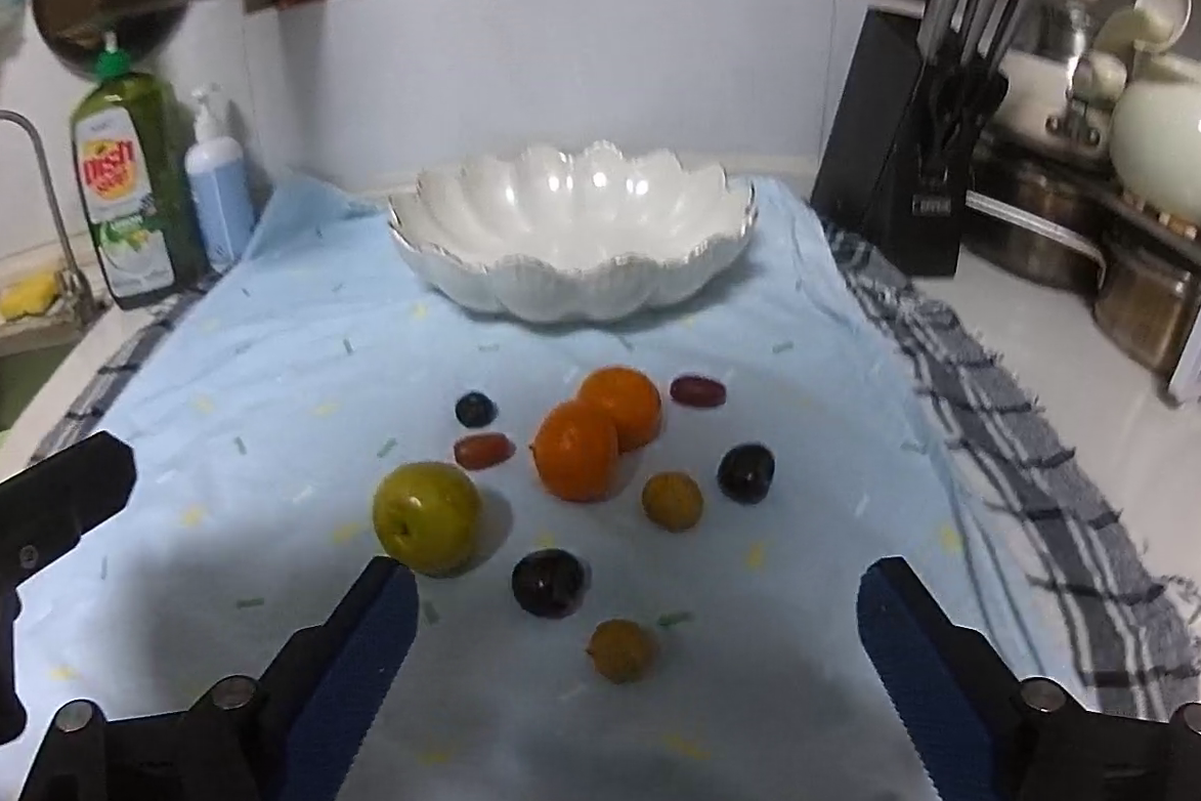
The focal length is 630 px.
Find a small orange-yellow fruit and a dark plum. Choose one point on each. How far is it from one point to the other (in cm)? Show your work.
Small orange-yellow fruit: at (622, 649), depth ≈ 21.5 cm
Dark plum: at (548, 583), depth ≈ 23.5 cm
Offset across the image ≈ 3.5 cm
Depth offset = 23.5 − 21.5 = 2.0 cm
Distance = √(offset across the image² + depth offset²) = √(3.5² + 2.0²) = 4.0 cm
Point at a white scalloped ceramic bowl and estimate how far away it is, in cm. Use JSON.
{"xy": [573, 238], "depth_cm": 54.4}
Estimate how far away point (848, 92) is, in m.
0.52
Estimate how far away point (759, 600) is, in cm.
24.6
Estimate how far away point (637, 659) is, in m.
0.21
